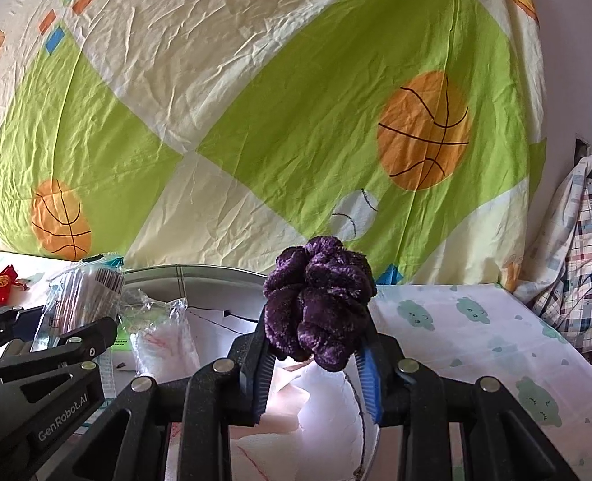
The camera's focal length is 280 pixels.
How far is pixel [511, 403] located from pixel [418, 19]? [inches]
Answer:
~16.3 inches
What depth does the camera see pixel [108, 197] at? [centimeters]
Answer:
~32.2 centimeters
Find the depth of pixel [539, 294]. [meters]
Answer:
~0.349 meters
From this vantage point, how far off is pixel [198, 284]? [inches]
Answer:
~10.8 inches
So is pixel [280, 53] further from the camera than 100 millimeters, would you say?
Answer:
yes
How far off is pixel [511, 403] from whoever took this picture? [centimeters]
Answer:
~4.9 centimeters
